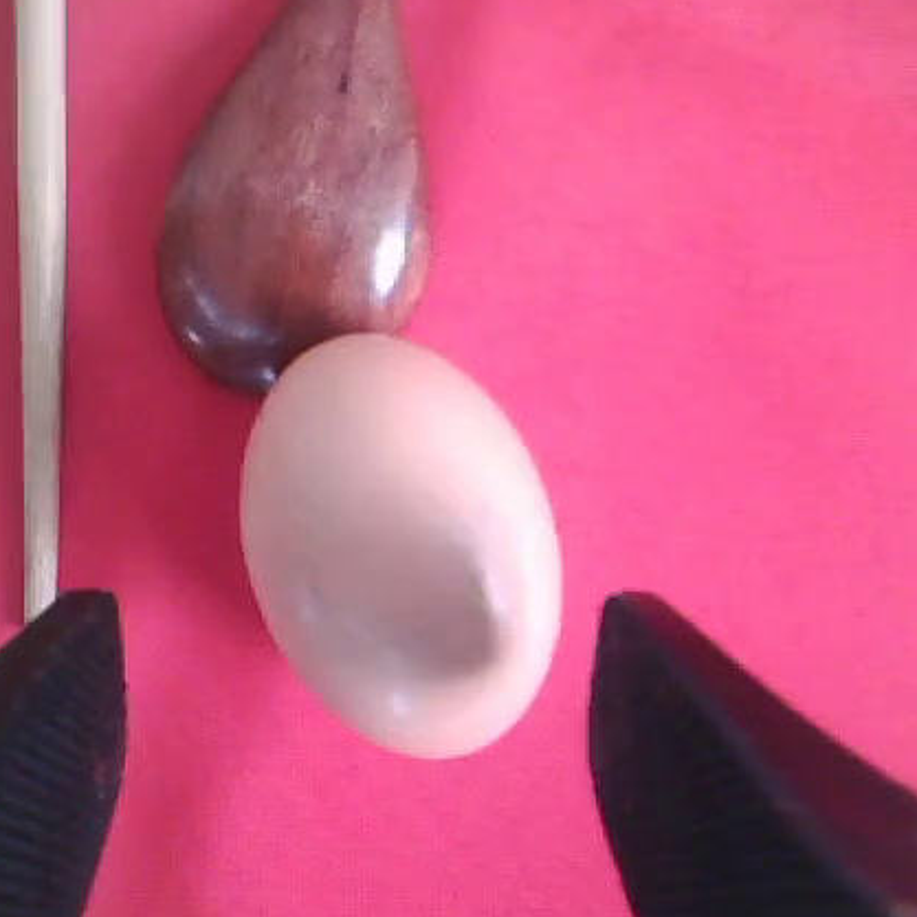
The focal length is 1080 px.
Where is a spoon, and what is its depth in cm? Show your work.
Location: (297, 214)
Edges: (190, 146), (418, 132)
Size in pixels = √((418 − 190)² + (146 − 132)²) = 228 px
Physical size ≈ 3.4 cm
Depth = focal length × physical size / size in pixels = 1080 × 3.4 / 228 = 16.1 cm
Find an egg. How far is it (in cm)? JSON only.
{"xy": [401, 539], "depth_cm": 13.3}
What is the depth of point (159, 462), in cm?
17.1
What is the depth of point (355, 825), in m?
0.175
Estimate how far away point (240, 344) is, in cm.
16.1
